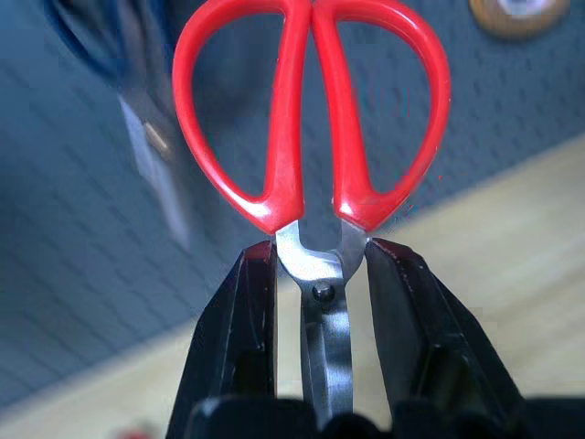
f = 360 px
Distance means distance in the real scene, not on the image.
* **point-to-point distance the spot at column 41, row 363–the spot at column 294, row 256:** 304 millimeters.
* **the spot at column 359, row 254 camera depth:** 103 millimeters.
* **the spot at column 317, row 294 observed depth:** 100 millimeters.
